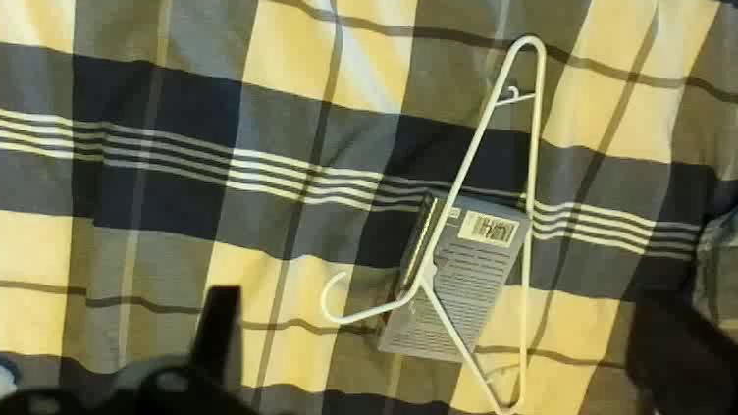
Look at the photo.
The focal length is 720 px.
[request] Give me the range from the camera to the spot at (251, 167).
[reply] 66.2cm
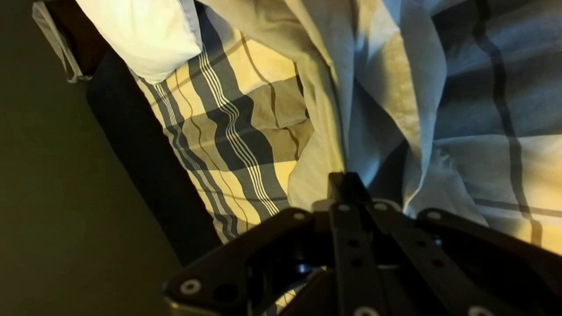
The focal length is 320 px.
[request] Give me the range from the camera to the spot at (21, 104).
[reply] 196.6cm
